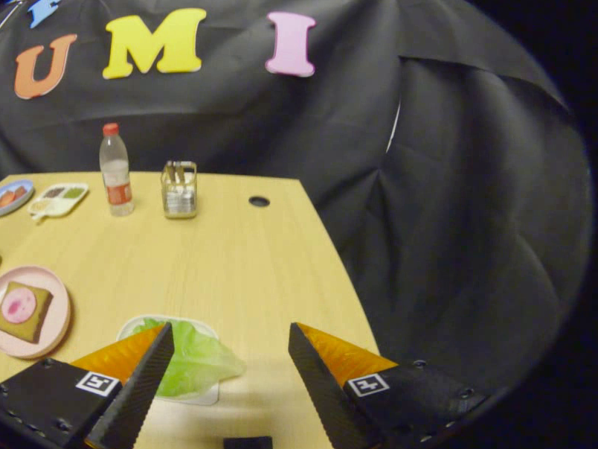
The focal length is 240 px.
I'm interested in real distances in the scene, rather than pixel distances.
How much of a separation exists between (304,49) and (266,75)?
0.182 metres

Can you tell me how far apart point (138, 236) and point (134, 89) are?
59.2 centimetres

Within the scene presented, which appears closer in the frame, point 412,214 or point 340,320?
point 340,320

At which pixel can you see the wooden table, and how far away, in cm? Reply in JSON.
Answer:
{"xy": [221, 260], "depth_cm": 39.5}

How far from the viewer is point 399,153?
0.794m

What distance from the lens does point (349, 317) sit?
1.122 ft

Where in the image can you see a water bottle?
(115, 172)

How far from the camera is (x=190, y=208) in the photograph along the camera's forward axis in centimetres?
46.8

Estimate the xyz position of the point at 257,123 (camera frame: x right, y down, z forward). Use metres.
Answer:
(-0.124, -0.394, 0.738)

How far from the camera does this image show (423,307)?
0.696 metres

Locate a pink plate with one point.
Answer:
(53, 342)

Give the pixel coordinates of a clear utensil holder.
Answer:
[178, 189]

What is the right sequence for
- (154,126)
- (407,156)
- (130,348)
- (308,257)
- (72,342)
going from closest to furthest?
(130,348) → (72,342) → (308,257) → (154,126) → (407,156)

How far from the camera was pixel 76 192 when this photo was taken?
0.422 m

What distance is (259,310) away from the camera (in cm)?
32.2

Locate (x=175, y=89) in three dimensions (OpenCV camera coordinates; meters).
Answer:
(-0.364, -0.504, 0.576)

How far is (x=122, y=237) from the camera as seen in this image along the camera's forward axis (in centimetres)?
37.7

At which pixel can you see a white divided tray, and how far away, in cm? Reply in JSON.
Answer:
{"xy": [58, 199], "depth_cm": 37.4}

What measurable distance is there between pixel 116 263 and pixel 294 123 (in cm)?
72.9

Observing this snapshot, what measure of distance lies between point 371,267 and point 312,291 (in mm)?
646

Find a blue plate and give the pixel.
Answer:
(7, 196)

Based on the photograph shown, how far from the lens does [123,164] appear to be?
0.371 meters
